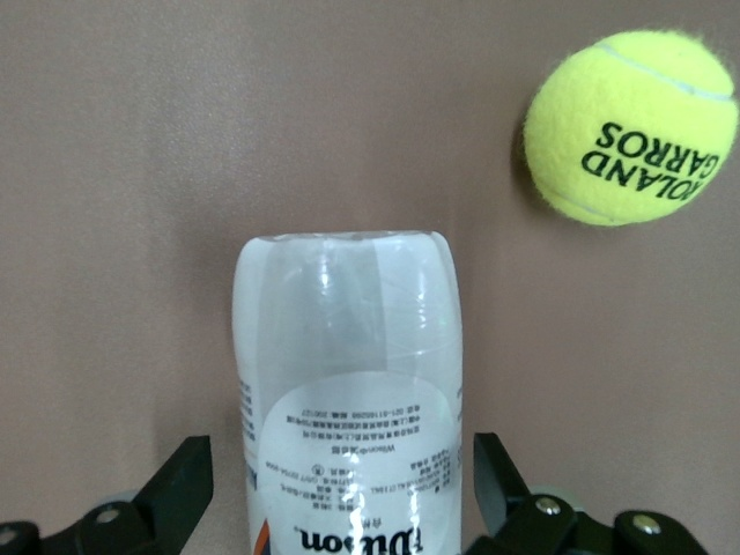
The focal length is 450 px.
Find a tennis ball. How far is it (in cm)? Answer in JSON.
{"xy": [630, 128], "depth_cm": 14.1}
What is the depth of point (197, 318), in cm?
17.6
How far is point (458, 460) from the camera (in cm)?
14.3
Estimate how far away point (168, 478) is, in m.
0.12
